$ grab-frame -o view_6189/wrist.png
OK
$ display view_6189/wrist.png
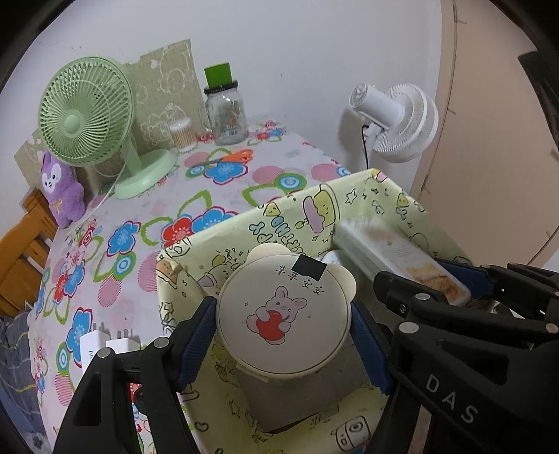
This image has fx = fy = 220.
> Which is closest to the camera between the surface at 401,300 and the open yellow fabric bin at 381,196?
The surface at 401,300
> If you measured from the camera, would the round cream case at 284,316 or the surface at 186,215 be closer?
The round cream case at 284,316
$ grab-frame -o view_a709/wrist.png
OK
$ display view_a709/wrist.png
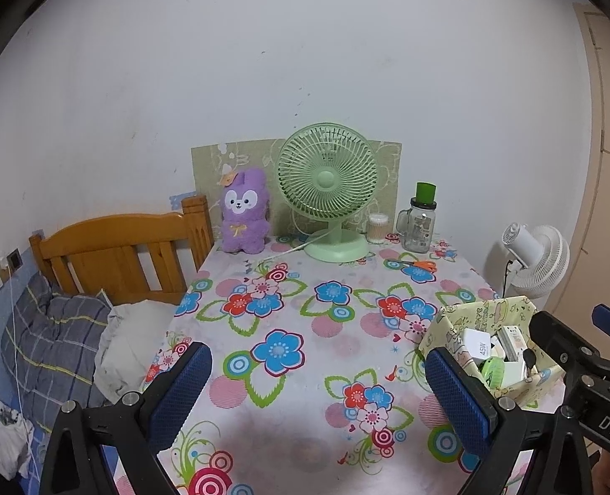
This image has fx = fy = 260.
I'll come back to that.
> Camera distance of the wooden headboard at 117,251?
Roughly 28.8 inches
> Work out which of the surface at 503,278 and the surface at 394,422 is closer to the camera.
The surface at 394,422
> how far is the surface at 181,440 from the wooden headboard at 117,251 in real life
Roughly 29.4 inches
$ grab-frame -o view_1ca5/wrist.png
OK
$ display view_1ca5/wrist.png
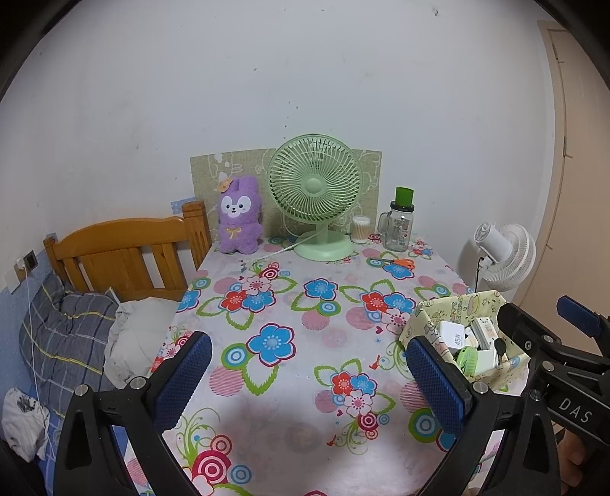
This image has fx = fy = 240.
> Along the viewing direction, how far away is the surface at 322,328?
Roughly 16.5 inches
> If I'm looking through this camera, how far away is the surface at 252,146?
Roughly 24.2 inches
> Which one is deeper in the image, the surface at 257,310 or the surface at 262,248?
The surface at 262,248
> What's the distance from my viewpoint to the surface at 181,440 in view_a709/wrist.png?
Roughly 9.0 inches
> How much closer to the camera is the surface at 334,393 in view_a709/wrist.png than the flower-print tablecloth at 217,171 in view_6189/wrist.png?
2.5 inches
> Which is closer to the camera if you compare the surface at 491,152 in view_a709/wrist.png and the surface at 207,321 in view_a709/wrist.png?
The surface at 207,321 in view_a709/wrist.png
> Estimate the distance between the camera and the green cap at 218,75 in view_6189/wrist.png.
Roughly 12.3 inches
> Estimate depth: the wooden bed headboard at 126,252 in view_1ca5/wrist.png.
Roughly 27.3 inches
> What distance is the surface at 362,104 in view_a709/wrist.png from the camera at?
Roughly 24.4 inches
